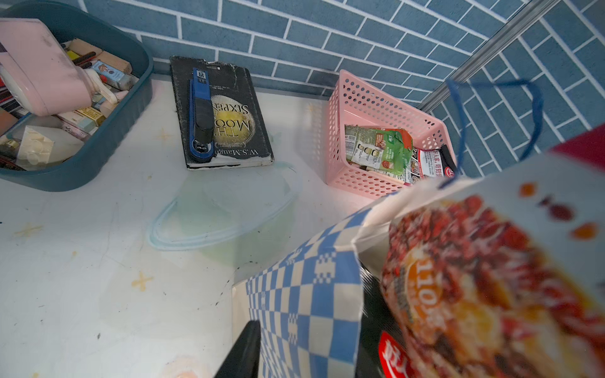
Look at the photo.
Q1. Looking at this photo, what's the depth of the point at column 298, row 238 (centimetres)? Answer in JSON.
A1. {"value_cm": 37.5}

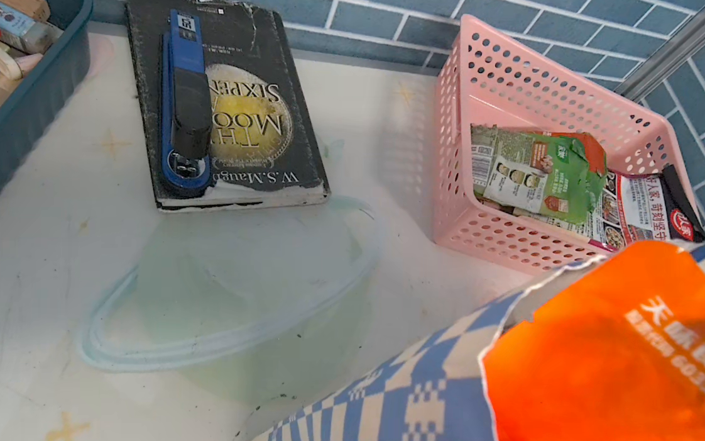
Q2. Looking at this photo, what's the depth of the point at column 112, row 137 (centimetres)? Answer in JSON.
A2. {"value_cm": 37.2}

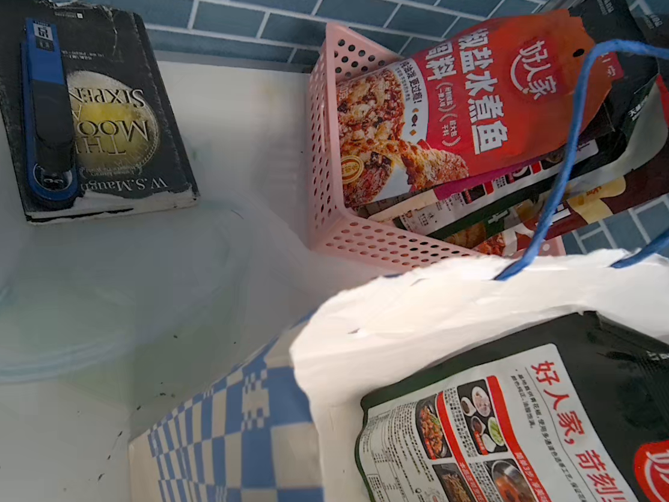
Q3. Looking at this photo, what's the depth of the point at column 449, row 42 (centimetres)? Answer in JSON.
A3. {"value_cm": 48.6}

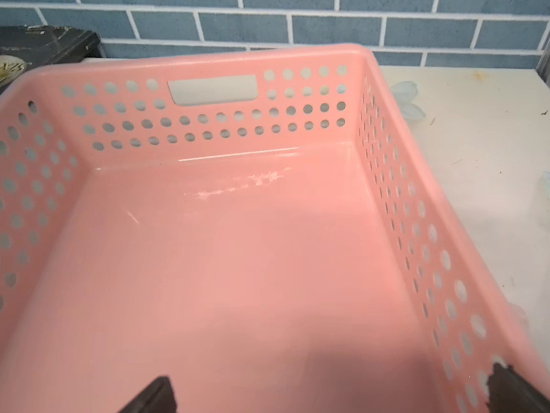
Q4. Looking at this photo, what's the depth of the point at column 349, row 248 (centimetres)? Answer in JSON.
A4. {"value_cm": 22.8}

